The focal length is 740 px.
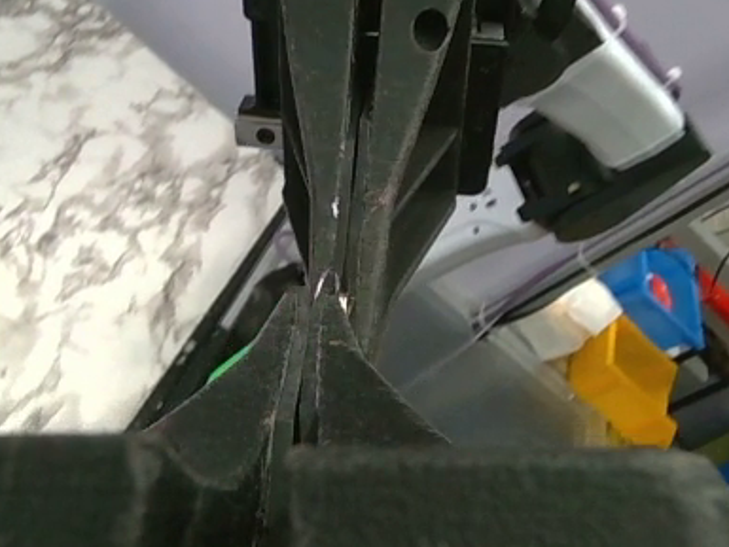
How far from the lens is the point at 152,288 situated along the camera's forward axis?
2.349ft

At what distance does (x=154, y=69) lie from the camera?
84.8 centimetres

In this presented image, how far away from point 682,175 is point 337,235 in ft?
1.287

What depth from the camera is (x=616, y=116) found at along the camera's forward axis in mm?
431

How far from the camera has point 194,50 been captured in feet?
2.906

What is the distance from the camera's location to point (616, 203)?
1.666 ft

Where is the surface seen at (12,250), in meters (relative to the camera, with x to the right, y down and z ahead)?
(-0.309, -0.020, 0.640)

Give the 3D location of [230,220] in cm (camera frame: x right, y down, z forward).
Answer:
(-14.9, -5.9, 81.8)

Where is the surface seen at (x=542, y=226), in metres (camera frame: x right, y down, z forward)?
(0.130, -0.035, 0.544)

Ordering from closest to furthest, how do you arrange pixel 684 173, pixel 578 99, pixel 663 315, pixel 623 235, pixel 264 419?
1. pixel 264 419
2. pixel 578 99
3. pixel 684 173
4. pixel 623 235
5. pixel 663 315

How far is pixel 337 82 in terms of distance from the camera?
16.7 centimetres

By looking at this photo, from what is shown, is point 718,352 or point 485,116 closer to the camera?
point 485,116

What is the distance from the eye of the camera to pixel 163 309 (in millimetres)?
714

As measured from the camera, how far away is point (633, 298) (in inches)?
43.27

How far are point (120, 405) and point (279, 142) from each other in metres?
0.482

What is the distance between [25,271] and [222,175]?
0.264 metres

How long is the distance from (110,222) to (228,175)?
169 mm

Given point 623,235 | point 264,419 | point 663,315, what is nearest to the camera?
point 264,419

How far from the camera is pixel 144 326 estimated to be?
2.271 feet

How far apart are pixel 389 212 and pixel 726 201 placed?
2.344ft

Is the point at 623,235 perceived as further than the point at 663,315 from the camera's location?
No

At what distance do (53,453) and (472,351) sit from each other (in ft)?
3.149

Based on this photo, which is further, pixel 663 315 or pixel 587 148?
pixel 663 315
